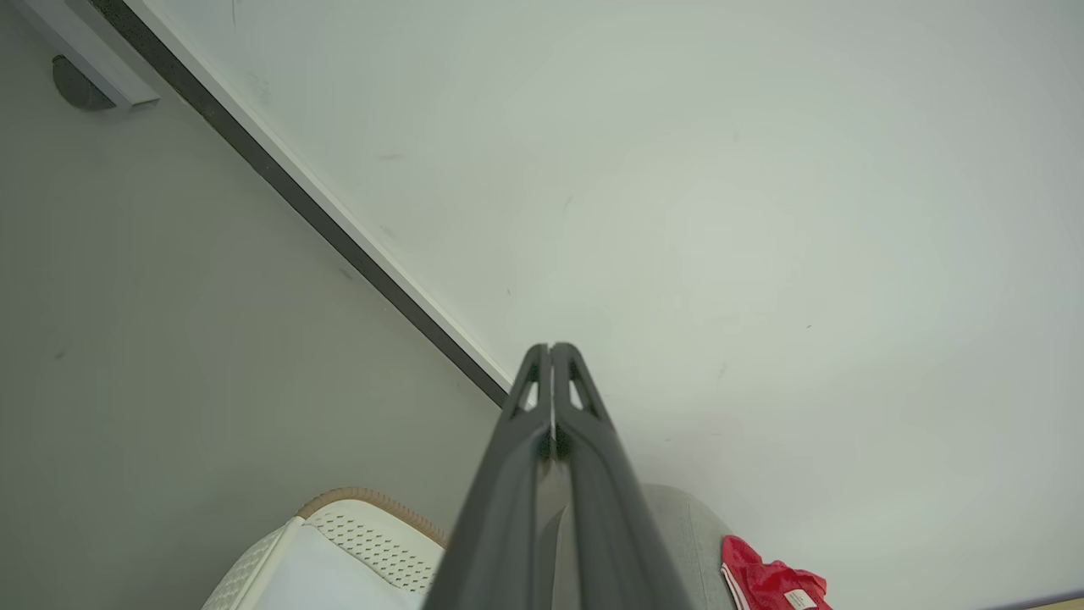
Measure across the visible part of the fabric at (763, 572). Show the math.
Actual size ≈ 11.0 cm
Opposite edges: (721, 572), (809, 572)
Size in pixels = 809 - 721 = 88 px
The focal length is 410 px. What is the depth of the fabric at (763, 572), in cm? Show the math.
Distance from the camera = focal length × actual size / size in pixels = 410 × 11.0 / 88 = 51.2 cm
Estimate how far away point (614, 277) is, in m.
0.680
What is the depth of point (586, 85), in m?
0.525
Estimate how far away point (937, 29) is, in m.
0.446
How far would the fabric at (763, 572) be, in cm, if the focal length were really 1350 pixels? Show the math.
Distance from the camera = focal length × actual size / size in pixels = 1350 × 11.0 / 88 = 168.8 cm
